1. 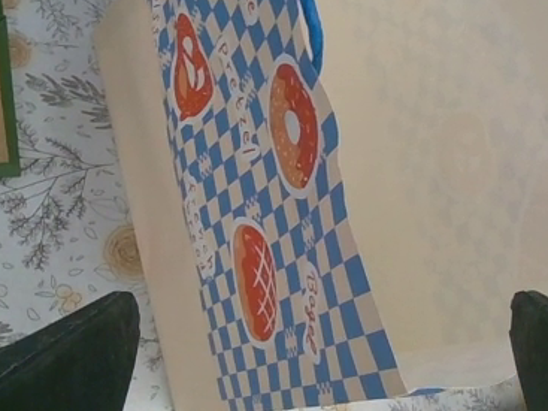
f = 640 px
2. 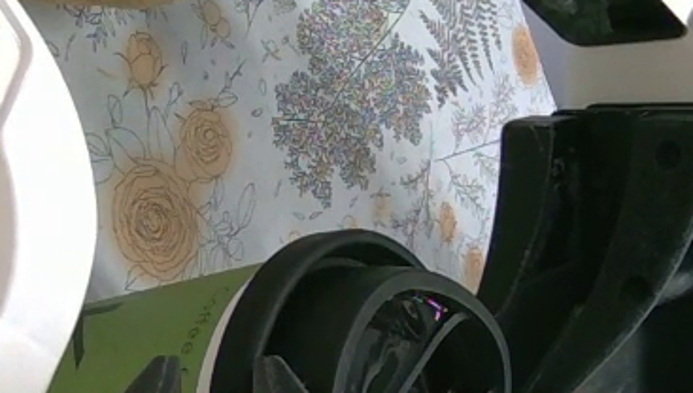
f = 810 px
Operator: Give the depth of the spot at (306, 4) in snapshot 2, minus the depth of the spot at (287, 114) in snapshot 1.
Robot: 14.2cm
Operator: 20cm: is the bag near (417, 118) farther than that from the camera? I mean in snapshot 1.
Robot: Yes
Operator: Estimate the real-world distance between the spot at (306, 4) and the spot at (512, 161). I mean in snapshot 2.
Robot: 16.9cm
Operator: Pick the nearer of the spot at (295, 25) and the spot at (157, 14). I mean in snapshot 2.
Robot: The spot at (157, 14)
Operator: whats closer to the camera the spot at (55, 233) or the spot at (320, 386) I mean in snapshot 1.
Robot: The spot at (320, 386)
